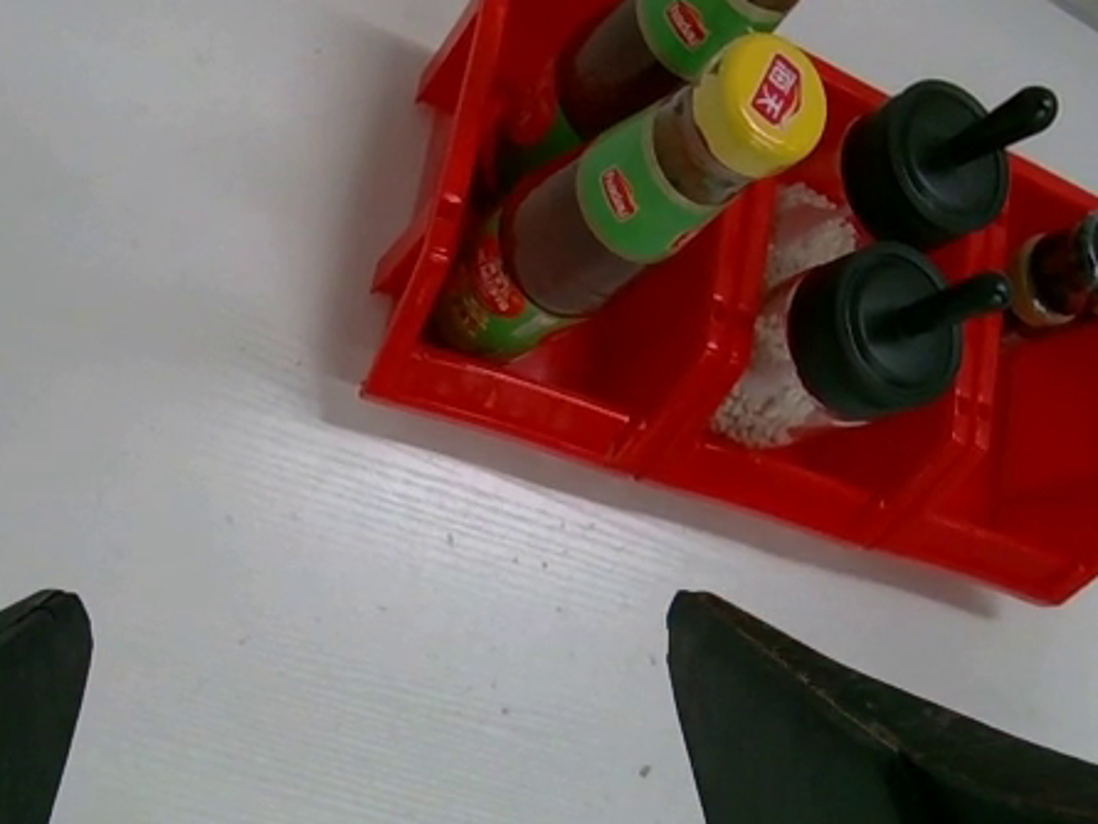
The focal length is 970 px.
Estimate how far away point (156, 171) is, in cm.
37.1
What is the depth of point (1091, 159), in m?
0.553
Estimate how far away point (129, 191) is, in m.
0.366
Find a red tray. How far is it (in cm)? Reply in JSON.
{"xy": [941, 497], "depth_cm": 40.8}
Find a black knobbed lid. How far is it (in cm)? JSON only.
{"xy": [877, 317], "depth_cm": 34.3}
